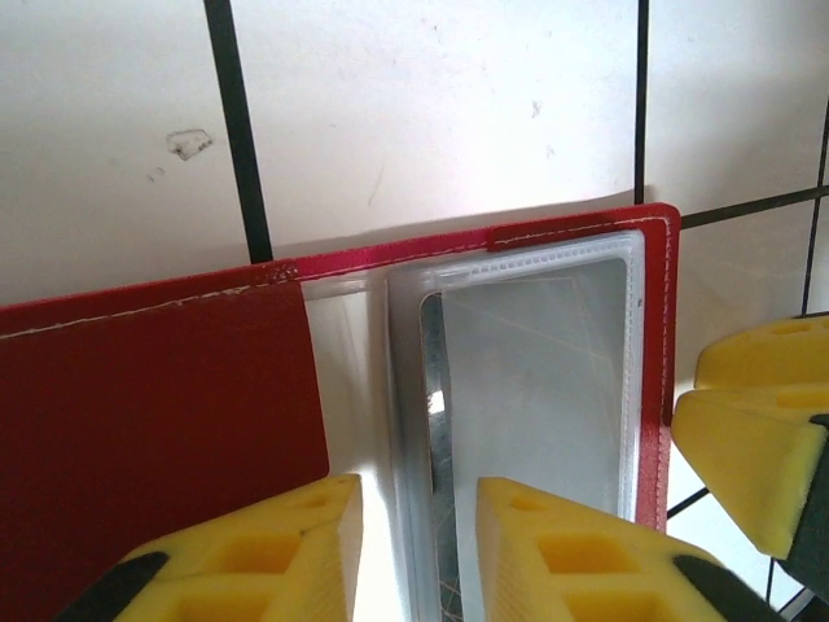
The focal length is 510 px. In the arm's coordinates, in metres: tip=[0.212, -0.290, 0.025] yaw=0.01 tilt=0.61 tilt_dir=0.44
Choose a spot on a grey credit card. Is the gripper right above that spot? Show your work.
Grey credit card: at (544, 376)
Going straight down, the gripper lands at: (379, 465)
Offset right in the picture ≈ 0.039 m
Offset up in the picture ≈ 0.014 m
Picture right, in the arm's axes = (cos(yaw), sin(yaw)) = (cos(0.01), sin(0.01)) = (1.000, 0.010)
Picture up, in the arm's axes = (-sin(yaw), cos(yaw)) = (-0.010, 1.000)
Move = offset right × picture right + offset up × picture up = 0.039 × (1.000, 0.010) + 0.014 × (-0.010, 1.000) = (0.039, 0.014) m
Target = tip + move = (0.212, -0.290) + (0.039, 0.014) = (0.251, -0.276) m
Distance to move = √(0.039² + 0.014²) = 0.041 m
Lined up (within 0.02 m)? 0.041 ≥ 0.02, so no
